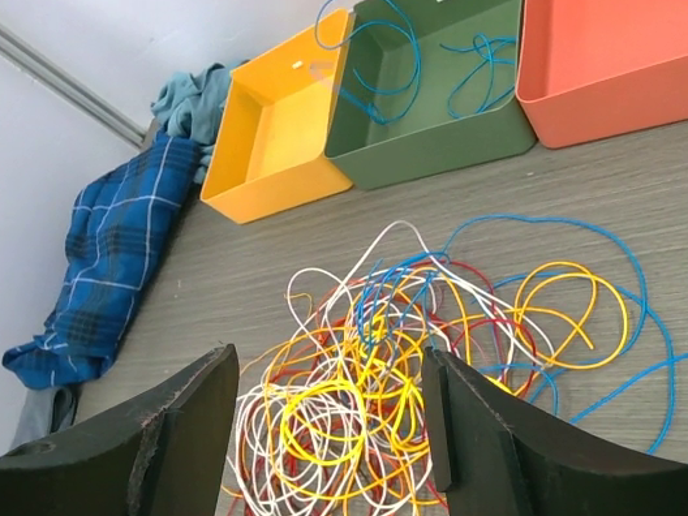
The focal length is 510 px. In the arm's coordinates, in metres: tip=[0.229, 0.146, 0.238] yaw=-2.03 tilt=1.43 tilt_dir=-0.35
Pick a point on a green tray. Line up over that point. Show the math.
Green tray: at (429, 147)
Spot straight below the gripper: (556, 482)
Offset right in the image: about -0.038 m
Offset up in the image: about 0.264 m
Image right, in the arm's axes = (cos(yaw), sin(yaw)) = (cos(-2.03), sin(-2.03)) = (-0.443, -0.896)
Image up, in the arm's axes = (-sin(yaw), cos(yaw)) = (0.896, -0.443)
Move = offset right * image right + offset up * image up = -0.038 * (-0.443, -0.896) + 0.264 * (0.896, -0.443) = (0.253, -0.083) m
Goal = tip + move = (0.229, 0.146) + (0.253, -0.083) = (0.482, 0.063) m
Distance to move = sqrt(0.253^2 + (-0.083)^2) = 0.266 m
Lined up to begin with (within 0.02 m)? 0.266 >= 0.02, so no
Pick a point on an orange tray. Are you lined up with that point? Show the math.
Orange tray: at (624, 100)
Spot straight below the gripper: (556, 482)
Offset right in the image: about 0.103 m
Offset up in the image: about 0.228 m
Image right, in the arm's axes = (cos(yaw), sin(yaw)) = (cos(-2.03), sin(-2.03)) = (-0.443, -0.896)
Image up, in the arm's axes = (-sin(yaw), cos(yaw)) = (0.896, -0.443)
Move = offset right * image right + offset up * image up = 0.103 * (-0.443, -0.896) + 0.228 * (0.896, -0.443) = (0.159, -0.193) m
Goal = tip + move = (0.229, 0.146) + (0.159, -0.193) = (0.388, -0.047) m
Distance to move = sqrt(0.159^2 + (-0.193)^2) = 0.250 m
Lined up (within 0.02 m)? 0.250 >= 0.02, so no
